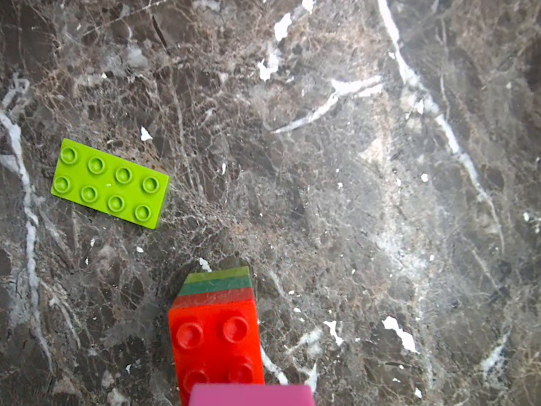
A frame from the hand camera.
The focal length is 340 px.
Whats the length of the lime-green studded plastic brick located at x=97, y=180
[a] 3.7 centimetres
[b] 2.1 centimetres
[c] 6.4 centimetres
c
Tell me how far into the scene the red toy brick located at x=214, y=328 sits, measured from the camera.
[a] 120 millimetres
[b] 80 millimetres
a
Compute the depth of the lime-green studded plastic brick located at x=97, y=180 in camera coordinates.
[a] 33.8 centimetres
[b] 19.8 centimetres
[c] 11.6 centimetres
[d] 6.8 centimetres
b
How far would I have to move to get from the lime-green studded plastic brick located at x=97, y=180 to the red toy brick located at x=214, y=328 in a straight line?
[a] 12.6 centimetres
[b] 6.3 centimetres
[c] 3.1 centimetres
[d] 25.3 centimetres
a
